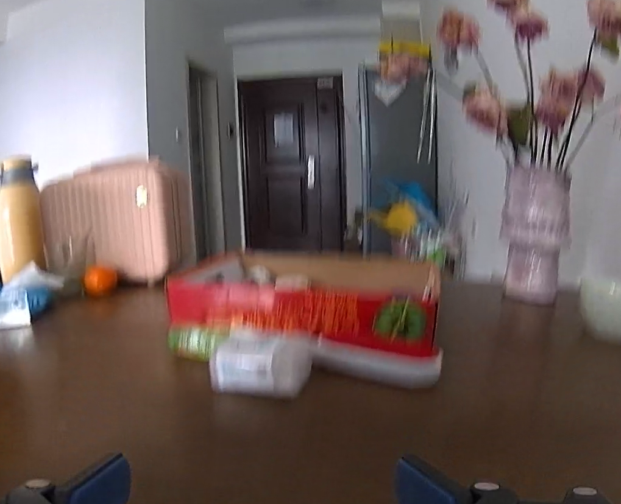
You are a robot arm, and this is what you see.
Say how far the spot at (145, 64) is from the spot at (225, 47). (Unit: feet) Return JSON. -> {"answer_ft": 6.6}
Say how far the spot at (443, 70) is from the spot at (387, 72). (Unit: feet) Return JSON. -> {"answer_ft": 7.6}
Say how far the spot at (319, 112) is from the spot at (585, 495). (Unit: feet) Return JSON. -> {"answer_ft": 16.6}
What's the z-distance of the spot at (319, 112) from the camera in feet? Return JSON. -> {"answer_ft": 16.0}
